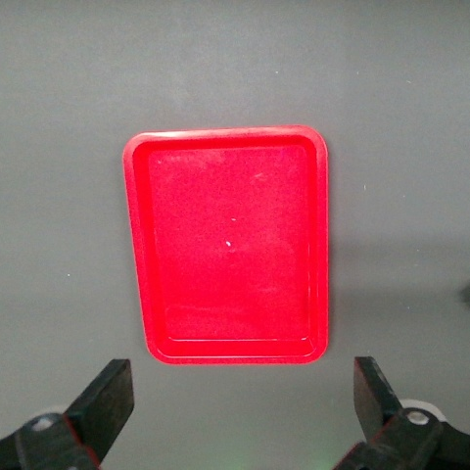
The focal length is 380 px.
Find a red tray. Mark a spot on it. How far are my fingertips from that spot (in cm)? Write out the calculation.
Where the fingertips would meet: at (244, 382), depth: about 16.4 cm
Red tray: at (229, 203), depth: about 52.7 cm
Forward = object depth - fingertip depth = 52.7 - 16.4 = 36.3 cm
Right of the fingertips: about -4.3 cm
Down from the fingertips: about -11.2 cm
Distance = sqrt(forward^2 + right^2 + down^2) = sqrt(36.3^2 + (-4.3)^2 + (-11.2)^2) = 38.2 cm
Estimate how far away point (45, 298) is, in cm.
57.8
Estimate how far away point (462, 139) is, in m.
0.493
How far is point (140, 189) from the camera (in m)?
0.513
